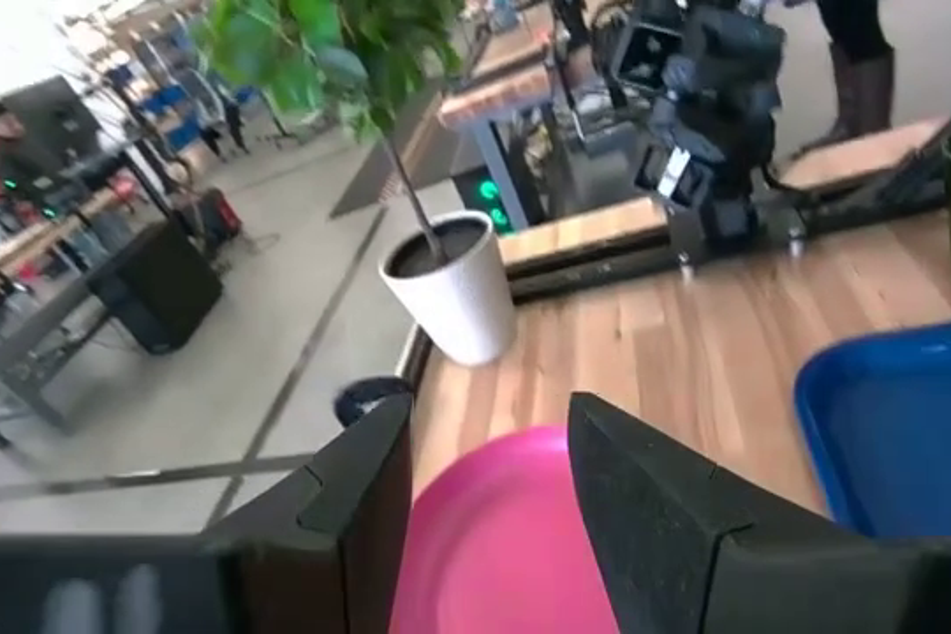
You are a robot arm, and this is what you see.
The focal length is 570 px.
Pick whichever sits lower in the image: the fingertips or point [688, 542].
Point [688, 542].
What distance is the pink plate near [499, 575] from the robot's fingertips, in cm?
Around 39.2 cm.
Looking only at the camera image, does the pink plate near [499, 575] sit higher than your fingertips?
No.
